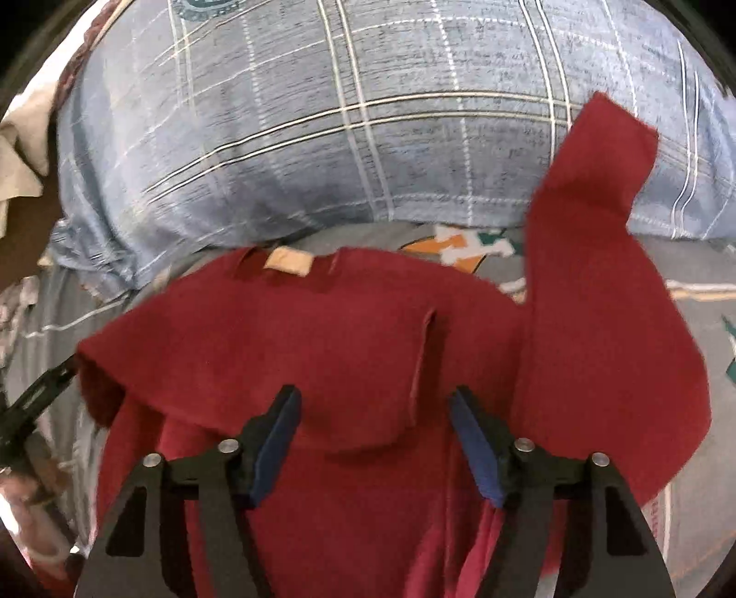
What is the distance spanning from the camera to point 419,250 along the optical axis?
185 millimetres

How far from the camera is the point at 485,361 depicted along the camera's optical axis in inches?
4.56

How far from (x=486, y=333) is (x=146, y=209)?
40.6 centimetres

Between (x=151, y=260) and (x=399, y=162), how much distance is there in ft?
1.135

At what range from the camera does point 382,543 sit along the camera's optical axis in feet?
0.254

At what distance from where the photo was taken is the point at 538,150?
0.551 feet

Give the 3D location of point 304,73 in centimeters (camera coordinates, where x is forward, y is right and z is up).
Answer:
(16.5, -5.5, 19.6)

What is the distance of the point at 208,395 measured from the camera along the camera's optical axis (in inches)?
4.94

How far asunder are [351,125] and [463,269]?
14.6 cm

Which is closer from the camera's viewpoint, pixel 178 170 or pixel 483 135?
pixel 483 135

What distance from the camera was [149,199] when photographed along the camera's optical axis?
256 millimetres

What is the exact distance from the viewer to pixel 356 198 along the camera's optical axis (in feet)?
0.758

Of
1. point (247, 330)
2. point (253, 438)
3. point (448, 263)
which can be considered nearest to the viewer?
point (253, 438)

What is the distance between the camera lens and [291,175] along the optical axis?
229 mm

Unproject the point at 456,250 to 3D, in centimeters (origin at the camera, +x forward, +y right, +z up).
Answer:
(17.8, 5.5, 4.1)

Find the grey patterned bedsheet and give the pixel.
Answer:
(690, 275)

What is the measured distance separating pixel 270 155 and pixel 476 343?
0.230 meters

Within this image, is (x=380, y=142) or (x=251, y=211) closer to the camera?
(x=380, y=142)

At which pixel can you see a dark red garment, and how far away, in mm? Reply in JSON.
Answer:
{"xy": [321, 349], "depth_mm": 130}
